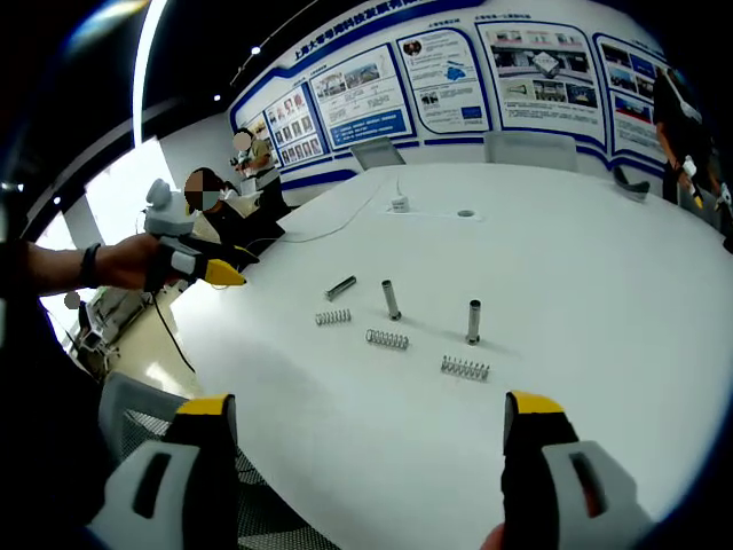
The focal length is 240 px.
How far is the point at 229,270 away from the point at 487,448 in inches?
12.26

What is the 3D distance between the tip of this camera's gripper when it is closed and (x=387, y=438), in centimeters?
10.8

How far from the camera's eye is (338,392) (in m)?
0.248

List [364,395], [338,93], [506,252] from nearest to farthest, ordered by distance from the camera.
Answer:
1. [364,395]
2. [506,252]
3. [338,93]

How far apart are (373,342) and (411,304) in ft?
0.255

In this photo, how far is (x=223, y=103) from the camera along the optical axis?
2926 mm

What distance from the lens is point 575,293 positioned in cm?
25.0

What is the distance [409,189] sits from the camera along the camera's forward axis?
0.748m

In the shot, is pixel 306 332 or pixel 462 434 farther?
pixel 306 332

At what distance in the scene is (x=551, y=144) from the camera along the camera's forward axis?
0.656 meters

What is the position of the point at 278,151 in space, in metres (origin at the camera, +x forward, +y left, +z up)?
(3.160, 1.437, 2.055)

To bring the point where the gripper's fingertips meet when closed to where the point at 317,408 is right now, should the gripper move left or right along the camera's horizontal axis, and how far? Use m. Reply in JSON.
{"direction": "left", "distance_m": 0.063}

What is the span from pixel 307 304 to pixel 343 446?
24.8 centimetres

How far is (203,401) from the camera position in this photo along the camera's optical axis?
8.3cm

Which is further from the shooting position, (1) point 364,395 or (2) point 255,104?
(2) point 255,104

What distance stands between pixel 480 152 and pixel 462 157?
19.0 centimetres

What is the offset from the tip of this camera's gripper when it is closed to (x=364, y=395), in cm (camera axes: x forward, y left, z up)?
(11.1, 1.1, -5.8)

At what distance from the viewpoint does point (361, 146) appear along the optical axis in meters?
1.501

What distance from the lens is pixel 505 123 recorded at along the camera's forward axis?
1.437 metres

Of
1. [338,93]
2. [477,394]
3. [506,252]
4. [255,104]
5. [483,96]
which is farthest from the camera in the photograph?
[255,104]

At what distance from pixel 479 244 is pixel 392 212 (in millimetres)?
279

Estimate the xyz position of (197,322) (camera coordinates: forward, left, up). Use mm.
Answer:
(450, 403, -90)

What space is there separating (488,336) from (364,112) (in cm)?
263.0

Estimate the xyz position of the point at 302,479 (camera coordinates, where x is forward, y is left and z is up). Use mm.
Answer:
(169, 66, -189)

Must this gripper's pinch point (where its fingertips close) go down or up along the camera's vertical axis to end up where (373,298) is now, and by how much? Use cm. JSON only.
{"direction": "up", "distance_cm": 3.9}

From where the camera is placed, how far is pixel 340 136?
2.468 metres

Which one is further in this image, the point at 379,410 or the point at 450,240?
the point at 450,240
